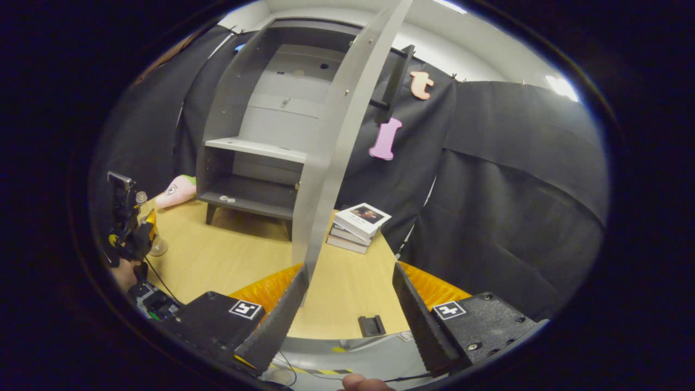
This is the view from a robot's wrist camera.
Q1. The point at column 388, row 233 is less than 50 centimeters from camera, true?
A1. Nope

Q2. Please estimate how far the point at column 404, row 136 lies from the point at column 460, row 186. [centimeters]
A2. 46.8 centimeters

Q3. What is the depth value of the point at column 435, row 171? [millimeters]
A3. 1020 millimeters

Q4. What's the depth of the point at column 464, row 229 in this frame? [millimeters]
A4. 757 millimeters

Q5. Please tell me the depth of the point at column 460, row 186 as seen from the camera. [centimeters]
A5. 83.1 centimeters

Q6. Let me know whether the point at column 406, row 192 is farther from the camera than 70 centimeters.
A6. Yep

